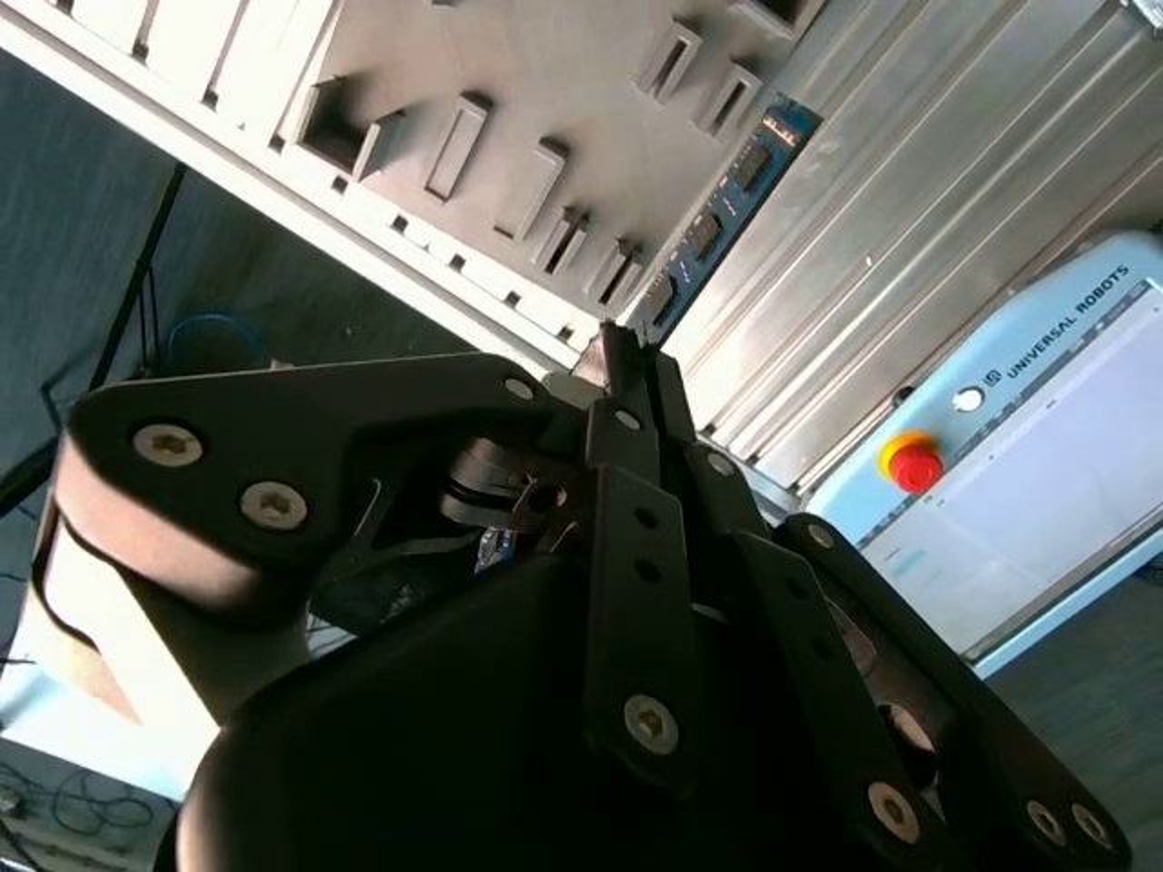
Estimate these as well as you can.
Can you estimate how wide the red button actually is? Answer: Around 30mm.
For this image, determine the depth of the red button. Answer: Around 427mm.
